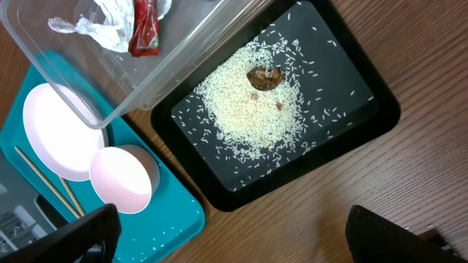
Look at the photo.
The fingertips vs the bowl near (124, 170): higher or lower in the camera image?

lower

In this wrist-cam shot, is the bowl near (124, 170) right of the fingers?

no

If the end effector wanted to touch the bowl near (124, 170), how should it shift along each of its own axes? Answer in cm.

left by 19.0 centimetres, down by 16.5 centimetres and forward by 27.4 centimetres

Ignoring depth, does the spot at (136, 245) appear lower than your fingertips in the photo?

yes

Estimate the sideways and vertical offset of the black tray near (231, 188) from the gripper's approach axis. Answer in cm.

left by 0.2 centimetres and down by 17.2 centimetres

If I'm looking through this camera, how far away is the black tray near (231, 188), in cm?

around 38.1 centimetres

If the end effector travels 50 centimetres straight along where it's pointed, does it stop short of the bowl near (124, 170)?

no

